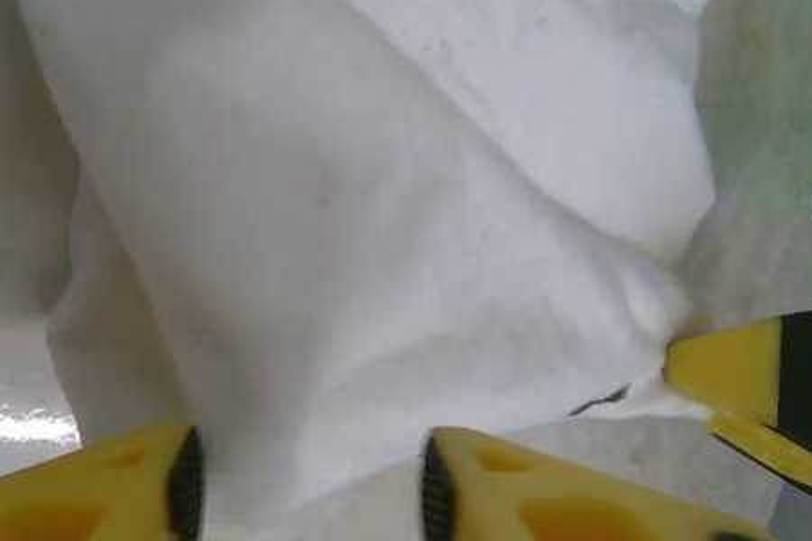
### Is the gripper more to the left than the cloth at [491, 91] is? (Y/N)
Y

